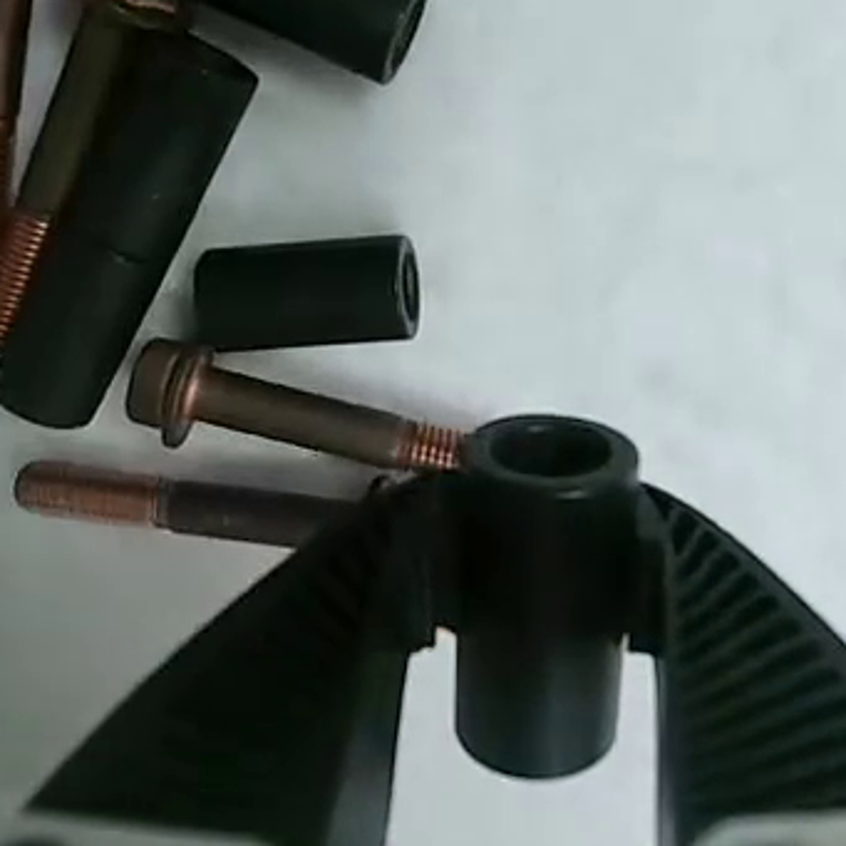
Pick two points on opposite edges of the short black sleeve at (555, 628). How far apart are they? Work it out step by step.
Real size: about 4.1 cm
Opposite edges: (555, 418), (555, 777)
Size in the image = 777 - 418 = 359 px
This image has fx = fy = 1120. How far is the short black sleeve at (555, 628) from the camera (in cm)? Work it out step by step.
Distance from the camera = focal length * real size / size in the image = 1120 * 4.1 / 359 = 12.8 cm
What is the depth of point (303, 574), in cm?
11.2
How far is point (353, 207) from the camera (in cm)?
18.9
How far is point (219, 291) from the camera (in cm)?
17.9
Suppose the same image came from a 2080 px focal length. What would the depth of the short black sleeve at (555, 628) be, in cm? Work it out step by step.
Distance from the camera = focal length * real size / size in the image = 2080 * 4.1 / 359 = 23.8 cm
